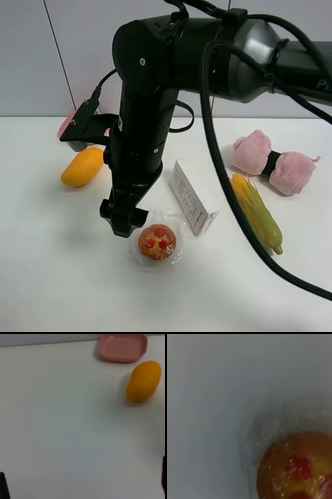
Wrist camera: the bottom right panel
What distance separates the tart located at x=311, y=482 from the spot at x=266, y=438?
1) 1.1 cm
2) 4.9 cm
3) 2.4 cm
2)
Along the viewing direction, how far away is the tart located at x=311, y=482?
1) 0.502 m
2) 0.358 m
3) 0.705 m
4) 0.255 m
4)
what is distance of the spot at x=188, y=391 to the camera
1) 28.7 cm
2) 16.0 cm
1)
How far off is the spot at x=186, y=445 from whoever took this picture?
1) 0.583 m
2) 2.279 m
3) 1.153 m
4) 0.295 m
4)
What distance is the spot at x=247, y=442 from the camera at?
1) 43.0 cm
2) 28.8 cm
2)
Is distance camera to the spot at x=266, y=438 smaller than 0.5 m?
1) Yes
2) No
1)
